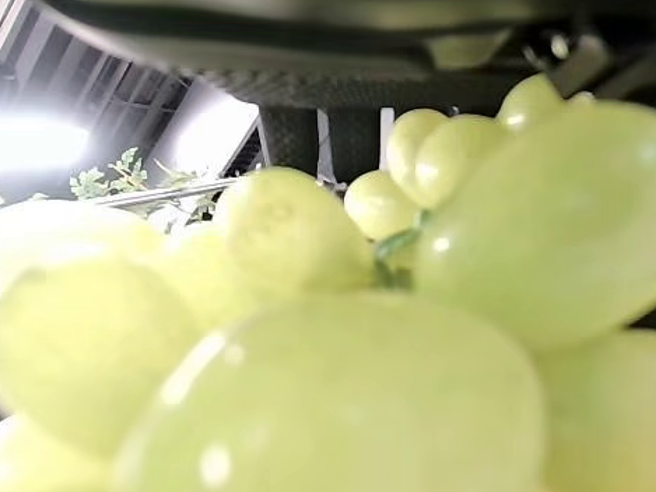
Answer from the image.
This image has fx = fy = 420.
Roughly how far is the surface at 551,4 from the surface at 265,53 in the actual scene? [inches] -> 1.4 inches
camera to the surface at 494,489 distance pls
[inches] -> 1.7 inches
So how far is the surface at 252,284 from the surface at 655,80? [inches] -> 2.2 inches
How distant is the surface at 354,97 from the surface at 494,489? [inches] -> 2.4 inches
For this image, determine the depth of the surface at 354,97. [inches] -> 2.9 inches
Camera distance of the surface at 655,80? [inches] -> 1.8 inches
